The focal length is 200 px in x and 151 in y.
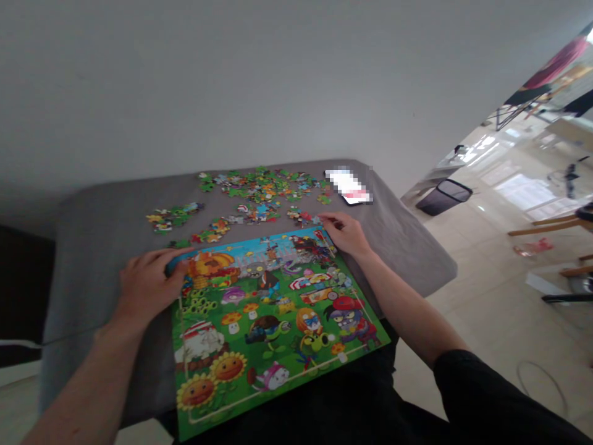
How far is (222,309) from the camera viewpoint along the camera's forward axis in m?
0.321

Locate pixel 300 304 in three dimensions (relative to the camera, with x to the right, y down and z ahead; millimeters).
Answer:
(7, 184, 332)

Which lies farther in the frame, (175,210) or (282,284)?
(175,210)

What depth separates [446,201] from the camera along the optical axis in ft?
3.958

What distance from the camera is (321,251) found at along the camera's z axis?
398 millimetres

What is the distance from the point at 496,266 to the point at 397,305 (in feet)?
4.549

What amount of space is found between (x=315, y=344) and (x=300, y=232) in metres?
0.252

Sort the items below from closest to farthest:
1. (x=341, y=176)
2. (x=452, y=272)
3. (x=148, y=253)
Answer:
(x=148, y=253) → (x=452, y=272) → (x=341, y=176)

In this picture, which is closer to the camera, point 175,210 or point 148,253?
point 148,253

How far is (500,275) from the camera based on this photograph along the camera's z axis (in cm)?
108.9

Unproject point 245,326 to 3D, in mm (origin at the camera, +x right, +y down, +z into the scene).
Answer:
(-75, 208, 307)

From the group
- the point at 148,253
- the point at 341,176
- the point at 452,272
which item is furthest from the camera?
the point at 341,176

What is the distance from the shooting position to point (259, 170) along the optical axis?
0.510m

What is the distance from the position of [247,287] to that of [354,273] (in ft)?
0.650

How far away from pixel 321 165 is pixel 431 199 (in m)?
1.104

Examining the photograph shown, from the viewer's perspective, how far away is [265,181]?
49.9cm

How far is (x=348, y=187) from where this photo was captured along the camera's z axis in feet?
1.660

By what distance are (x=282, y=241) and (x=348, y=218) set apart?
0.473ft

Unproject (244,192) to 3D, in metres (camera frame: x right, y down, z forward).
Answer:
(-0.117, -0.091, 0.470)

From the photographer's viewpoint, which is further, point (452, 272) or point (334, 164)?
point (334, 164)

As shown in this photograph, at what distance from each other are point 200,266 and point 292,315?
0.191 m

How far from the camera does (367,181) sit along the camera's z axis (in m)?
0.506

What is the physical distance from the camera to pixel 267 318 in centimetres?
31.5
